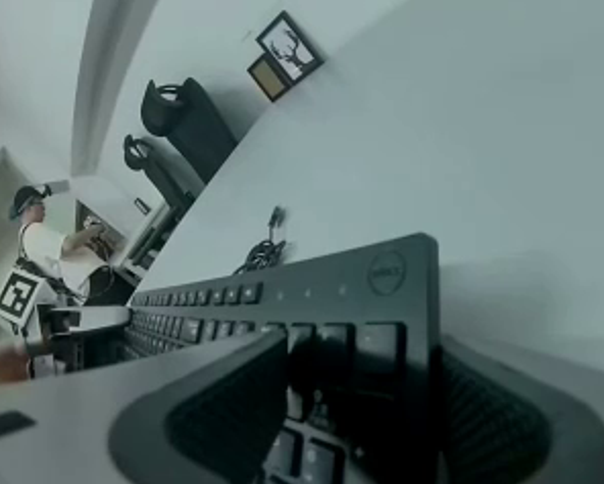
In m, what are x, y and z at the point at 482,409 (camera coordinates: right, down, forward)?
(0.045, 0.046, 0.069)

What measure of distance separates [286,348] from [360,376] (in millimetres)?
30

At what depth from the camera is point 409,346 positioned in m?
0.094

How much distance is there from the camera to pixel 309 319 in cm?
12.4

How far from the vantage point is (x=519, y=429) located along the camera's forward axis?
0.057 m

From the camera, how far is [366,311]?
107mm

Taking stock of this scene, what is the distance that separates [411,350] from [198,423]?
0.208 feet

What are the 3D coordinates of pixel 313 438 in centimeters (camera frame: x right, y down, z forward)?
(0.2, 7.4, 11.1)

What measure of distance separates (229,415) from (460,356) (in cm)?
6.9

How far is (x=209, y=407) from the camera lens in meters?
0.080

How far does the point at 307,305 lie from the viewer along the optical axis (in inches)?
4.94

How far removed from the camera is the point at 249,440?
10.1 centimetres

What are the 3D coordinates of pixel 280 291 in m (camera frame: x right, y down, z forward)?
(-0.009, 0.021, 0.138)

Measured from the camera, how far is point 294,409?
11.9 centimetres

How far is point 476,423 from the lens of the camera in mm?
71
